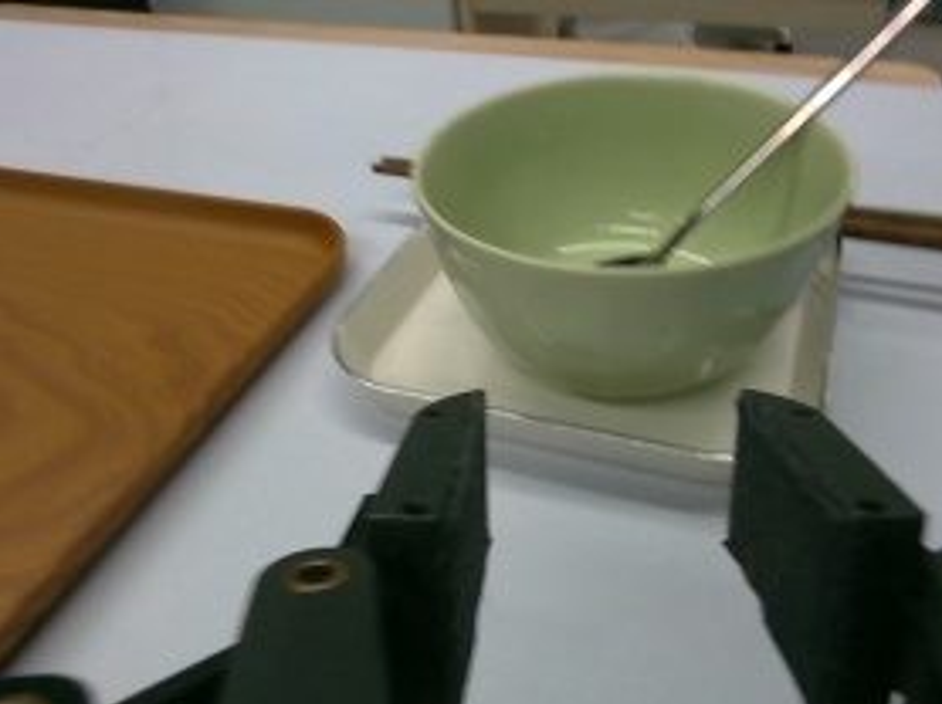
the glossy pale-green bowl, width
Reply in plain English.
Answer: The breadth of the glossy pale-green bowl is about 10.0 cm.
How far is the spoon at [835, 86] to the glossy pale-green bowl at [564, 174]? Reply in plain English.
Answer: The distance from the spoon at [835, 86] to the glossy pale-green bowl at [564, 174] is 9.0 cm.
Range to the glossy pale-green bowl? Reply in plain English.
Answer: The distance from the camera to the glossy pale-green bowl is 25.6 cm.
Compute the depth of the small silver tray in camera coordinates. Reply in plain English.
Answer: In camera coordinates, the small silver tray has a depth of 25.0 cm.
